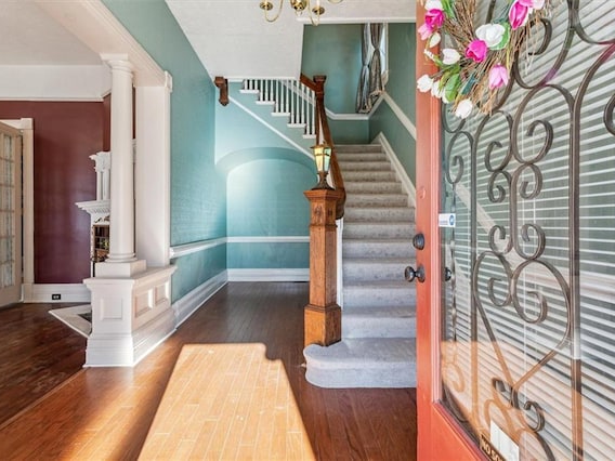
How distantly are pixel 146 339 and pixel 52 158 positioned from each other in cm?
363

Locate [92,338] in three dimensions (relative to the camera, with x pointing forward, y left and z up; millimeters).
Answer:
(2642, 1685, -844)

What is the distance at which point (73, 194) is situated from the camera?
192 inches

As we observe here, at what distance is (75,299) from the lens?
4.82 m

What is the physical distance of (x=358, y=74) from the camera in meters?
6.75

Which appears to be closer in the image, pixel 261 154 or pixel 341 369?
pixel 341 369

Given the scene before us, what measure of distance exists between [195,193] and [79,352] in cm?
216

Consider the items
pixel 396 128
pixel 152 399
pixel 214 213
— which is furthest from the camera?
pixel 214 213

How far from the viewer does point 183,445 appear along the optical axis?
1695 mm

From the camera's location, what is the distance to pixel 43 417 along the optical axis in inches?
75.4

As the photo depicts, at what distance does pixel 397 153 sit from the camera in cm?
456

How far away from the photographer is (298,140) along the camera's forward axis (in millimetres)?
5339

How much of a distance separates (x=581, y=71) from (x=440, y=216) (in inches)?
23.4

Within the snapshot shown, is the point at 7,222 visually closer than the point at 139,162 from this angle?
No

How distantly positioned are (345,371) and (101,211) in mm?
3986

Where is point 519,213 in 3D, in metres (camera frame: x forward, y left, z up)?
(0.94, -0.58, 0.05)

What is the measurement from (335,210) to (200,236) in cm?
258

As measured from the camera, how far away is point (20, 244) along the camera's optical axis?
4.74 metres

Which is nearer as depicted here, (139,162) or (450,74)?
(450,74)

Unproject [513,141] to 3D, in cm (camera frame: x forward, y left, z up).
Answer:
(95, -57, 25)

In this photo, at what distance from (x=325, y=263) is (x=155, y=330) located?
167cm

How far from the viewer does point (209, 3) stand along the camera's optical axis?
331cm

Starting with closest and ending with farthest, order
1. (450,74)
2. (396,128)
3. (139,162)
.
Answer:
(450,74), (139,162), (396,128)
